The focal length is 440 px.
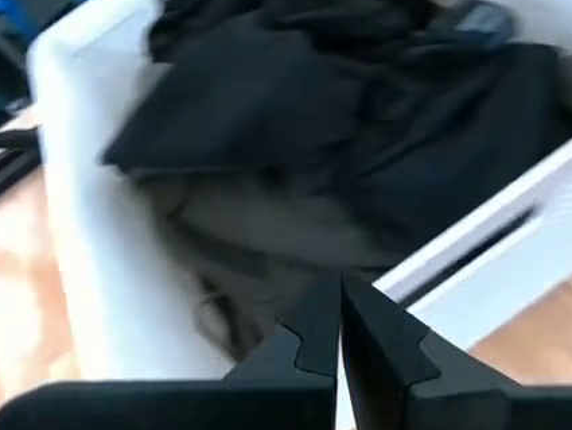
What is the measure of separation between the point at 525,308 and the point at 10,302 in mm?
580

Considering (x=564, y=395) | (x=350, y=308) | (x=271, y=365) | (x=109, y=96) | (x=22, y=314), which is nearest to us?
(x=564, y=395)

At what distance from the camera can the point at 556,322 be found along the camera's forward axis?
311 millimetres

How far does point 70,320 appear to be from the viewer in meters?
0.500

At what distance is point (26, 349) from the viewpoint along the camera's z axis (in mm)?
502

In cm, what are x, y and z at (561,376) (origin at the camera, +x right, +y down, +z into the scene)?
(19.1, 11.2, 29.4)

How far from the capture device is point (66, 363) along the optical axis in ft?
1.540

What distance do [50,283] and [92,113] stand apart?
0.953ft

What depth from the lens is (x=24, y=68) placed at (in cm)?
241.6

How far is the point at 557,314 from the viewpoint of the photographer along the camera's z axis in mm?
314

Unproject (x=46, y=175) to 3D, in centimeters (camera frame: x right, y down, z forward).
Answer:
(-36.7, -6.0, 67.3)

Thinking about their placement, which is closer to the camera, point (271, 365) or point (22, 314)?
point (271, 365)

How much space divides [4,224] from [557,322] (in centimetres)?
70.6

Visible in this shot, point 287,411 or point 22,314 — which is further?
point 22,314

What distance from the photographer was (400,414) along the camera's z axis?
0.061 meters

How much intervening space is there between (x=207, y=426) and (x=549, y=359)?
13.36 inches

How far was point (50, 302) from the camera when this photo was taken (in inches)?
20.77

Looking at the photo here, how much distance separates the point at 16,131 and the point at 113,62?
1.220 ft

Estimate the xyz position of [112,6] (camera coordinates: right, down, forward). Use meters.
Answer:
(-0.149, -0.180, 0.376)

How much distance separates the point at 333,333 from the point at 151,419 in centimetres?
4.1

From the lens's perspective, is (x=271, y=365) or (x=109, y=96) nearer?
(x=271, y=365)

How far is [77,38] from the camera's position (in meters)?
0.376

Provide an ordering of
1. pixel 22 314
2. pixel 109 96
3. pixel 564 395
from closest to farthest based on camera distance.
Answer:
pixel 564 395, pixel 109 96, pixel 22 314
